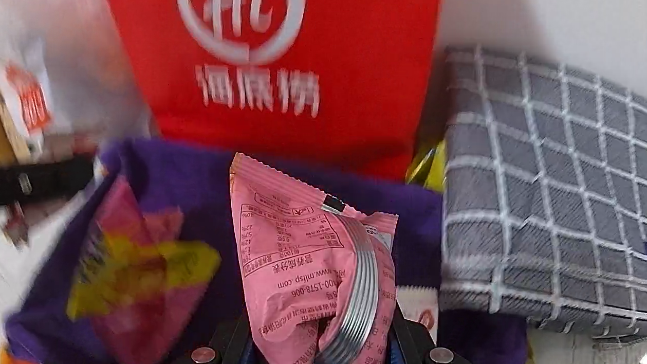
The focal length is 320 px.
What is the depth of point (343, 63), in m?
0.167
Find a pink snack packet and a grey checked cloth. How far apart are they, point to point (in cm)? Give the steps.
Pink snack packet: pixel (309, 250), depth ≈ 9.1 cm
Grey checked cloth: pixel (574, 183), depth ≈ 18.1 cm
Difference in the image plane ≈ 19.5 cm
Depth difference = 18.1 - 9.1 = 9.0 cm
Distance = sqrt(difference in the image plane^2 + depth difference^2) = sqrt(19.5^2 + 9.0^2) = 21.5 cm
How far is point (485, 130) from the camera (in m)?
0.198
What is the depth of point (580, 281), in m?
0.144
